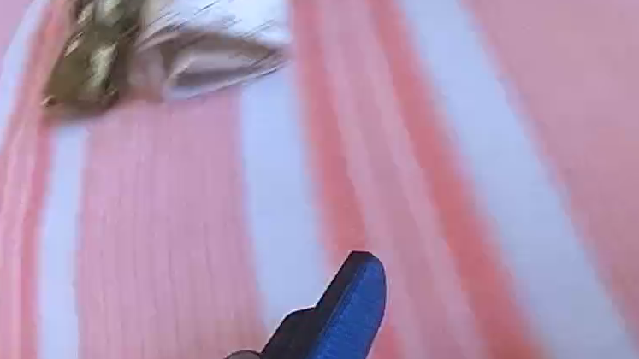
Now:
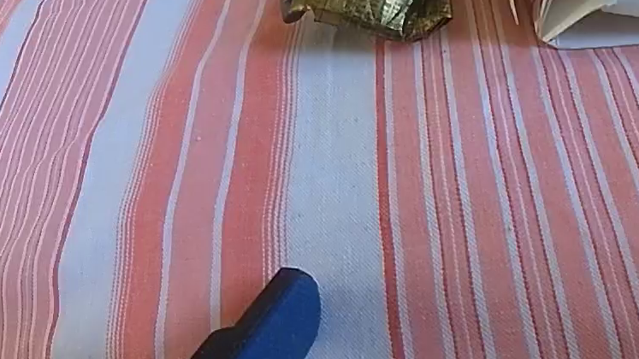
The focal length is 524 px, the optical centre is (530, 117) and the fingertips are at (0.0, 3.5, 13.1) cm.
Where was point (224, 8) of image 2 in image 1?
[30, 99]
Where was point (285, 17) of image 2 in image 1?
[45, 105]
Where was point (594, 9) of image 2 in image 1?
[179, 73]
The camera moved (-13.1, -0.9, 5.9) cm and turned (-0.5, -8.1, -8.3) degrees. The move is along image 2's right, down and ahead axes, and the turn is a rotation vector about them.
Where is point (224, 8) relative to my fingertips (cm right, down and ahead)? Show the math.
Same point in image 1: (30, 99)
Lens distortion: too large to triangulate
Depth ≈ 16.9 cm
Right of the camera ≈ -11.4 cm
Down from the camera ≈ -4.1 cm
Offset = (right, down, depth) - fingertips = (-11.4, -4.1, 16.9) - (0.0, 3.5, 13.1) = (-11.4, -7.6, 3.8) cm
Between the fingers? no
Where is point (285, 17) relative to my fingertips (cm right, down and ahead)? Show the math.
Same point in image 1: (45, 105)
Lens distortion: too large to triangulate
Depth ≈ 14.3 cm
Right of the camera ≈ -7.4 cm
Down from the camera ≈ -3.0 cm
Offset = (right, down, depth) - fingertips = (-7.4, -3.0, 14.3) - (0.0, 3.5, 13.1) = (-7.4, -6.5, 1.2) cm
Between the fingers? no
